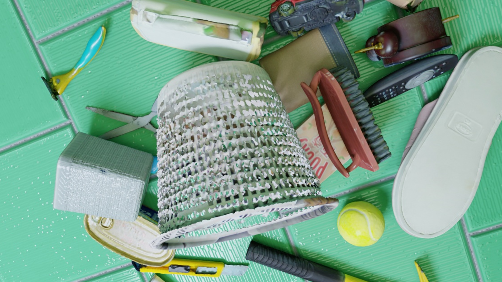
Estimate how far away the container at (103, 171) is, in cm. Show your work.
Edge pixels: (56, 164), (145, 190)
True span across the line of sight: about 13.3 cm
Apparent span = sqrt((145 - 56)^2 + (190 - 164)^2) = 93 px
Focal length: about 410 px
Distance from the camera = focal length * true span / apparent span = 410 * 13.3 / 93 = 58.6 cm
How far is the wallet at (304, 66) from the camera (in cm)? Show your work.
Edge pixels: (274, 85), (347, 47)
True span across the line of sight: about 11.4 cm
Apparent span = sqrt((347 - 274)^2 + (85 - 47)^2) = 82 px
Distance from the camera = focal length * true span / apparent span = 410 * 11.4 / 82 = 57.0 cm
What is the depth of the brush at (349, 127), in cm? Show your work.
Edge pixels: (322, 68), (371, 171)
True span across the line of sight: about 14.8 cm
Apparent span = sqrt((371 - 322)^2 + (171 - 68)^2) = 114 px
Distance from the camera = focal length * true span / apparent span = 410 * 14.8 / 114 = 53.2 cm
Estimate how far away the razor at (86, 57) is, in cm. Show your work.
Edge pixels: (103, 26), (47, 89)
True span across the line of sight: about 12.3 cm
Apparent span = sqrt((103 - 47)^2 + (89 - 26)^2) = 84 px
Distance from the camera = focal length * true span / apparent span = 410 * 12.3 / 84 = 60.0 cm
